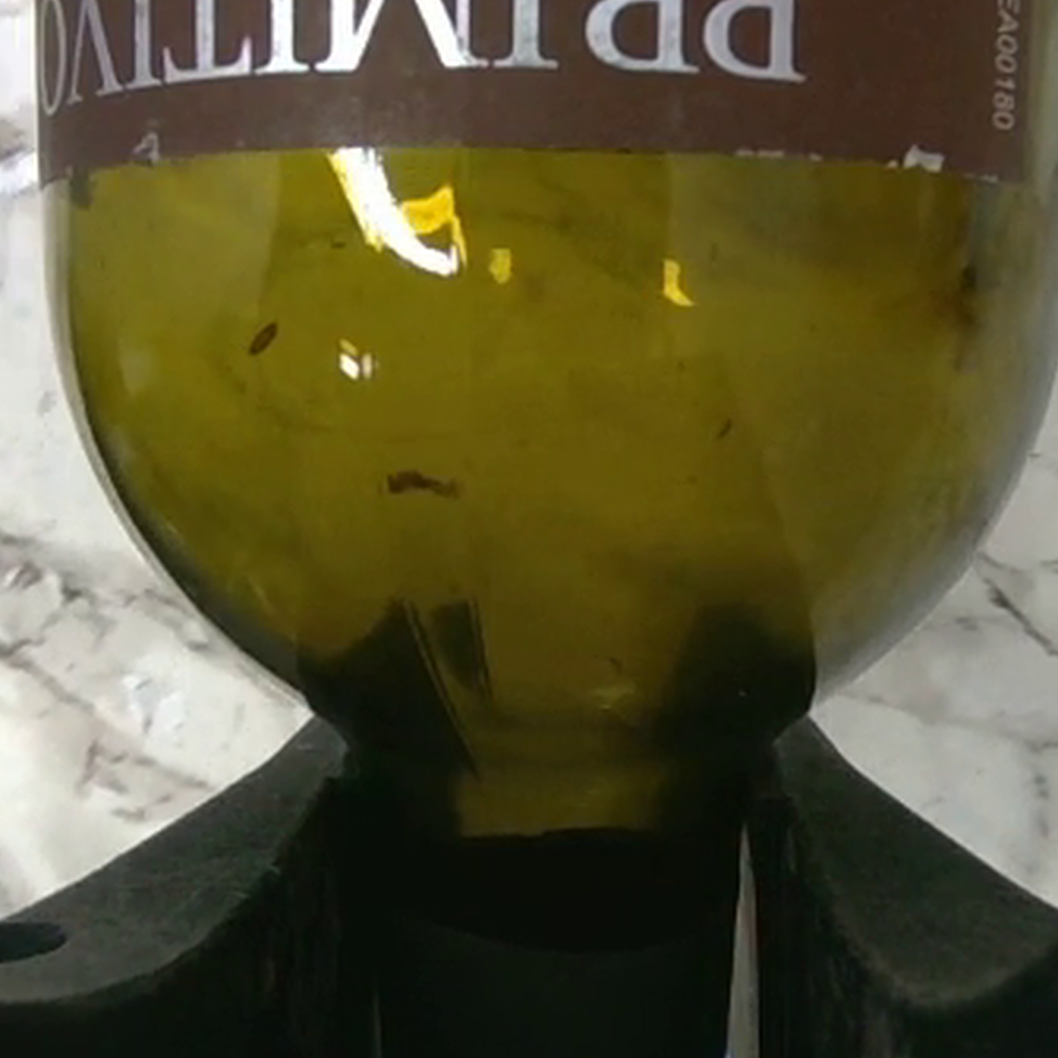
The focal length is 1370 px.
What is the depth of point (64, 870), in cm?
27.3
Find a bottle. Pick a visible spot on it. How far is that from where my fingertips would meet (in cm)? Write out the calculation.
Where the fingertips would meet: at (583, 684), depth ≈ 14.9 cm
Bottle: at (562, 36), depth ≈ 7.1 cm
Ahead = object depth − fingertip depth = 7.1 − 14.9 = -7.8 cm
Right of the fingertips ≈ 0.2 cm
Down from the fingertips ≈ -4.4 cm
Total distance = √(ahead² + right² + down²) = √((-7.8)² + 0.2² + (-4.4)²) = 9.0 cm
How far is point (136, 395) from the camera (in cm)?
8.7
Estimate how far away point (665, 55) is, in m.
0.07
